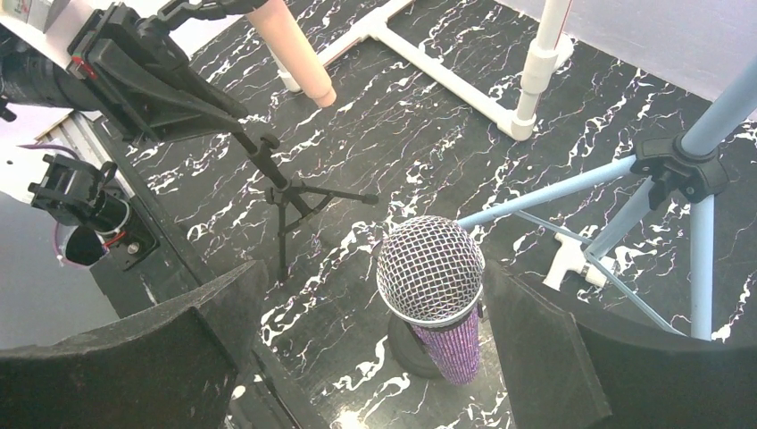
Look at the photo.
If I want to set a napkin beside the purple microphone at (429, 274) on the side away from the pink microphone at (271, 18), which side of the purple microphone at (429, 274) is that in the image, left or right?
right
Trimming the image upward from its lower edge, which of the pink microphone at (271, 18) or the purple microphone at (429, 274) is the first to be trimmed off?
the purple microphone
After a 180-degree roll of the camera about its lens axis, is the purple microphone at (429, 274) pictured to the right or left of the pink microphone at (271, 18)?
left
